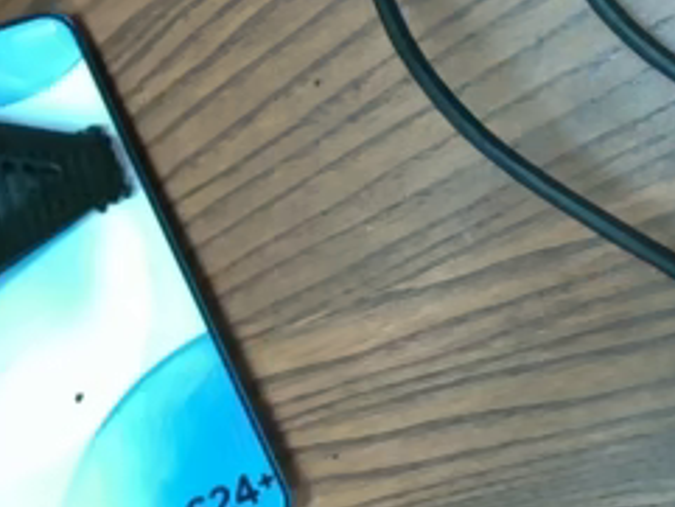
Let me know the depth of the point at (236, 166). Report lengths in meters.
0.249 meters

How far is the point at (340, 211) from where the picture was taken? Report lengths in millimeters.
238 millimeters

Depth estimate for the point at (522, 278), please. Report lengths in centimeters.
21.9 centimeters

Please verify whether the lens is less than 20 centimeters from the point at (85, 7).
No

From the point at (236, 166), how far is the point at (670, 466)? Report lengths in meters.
0.135 meters

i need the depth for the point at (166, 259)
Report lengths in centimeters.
25.4 centimeters

